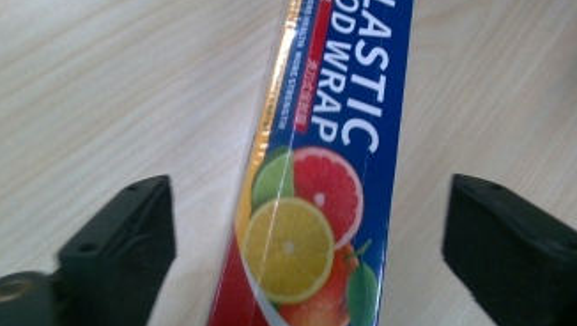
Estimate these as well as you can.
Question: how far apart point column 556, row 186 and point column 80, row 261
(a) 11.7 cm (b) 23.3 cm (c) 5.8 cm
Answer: (b) 23.3 cm

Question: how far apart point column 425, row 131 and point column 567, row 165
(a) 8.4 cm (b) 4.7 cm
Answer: (a) 8.4 cm

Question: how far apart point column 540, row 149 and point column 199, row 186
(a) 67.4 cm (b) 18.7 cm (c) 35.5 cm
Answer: (b) 18.7 cm

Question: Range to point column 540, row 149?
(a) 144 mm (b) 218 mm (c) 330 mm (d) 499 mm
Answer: (b) 218 mm

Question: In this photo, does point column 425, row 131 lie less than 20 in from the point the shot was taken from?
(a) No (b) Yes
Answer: (b) Yes

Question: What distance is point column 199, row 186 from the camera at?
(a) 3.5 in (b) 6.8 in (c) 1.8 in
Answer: (b) 6.8 in

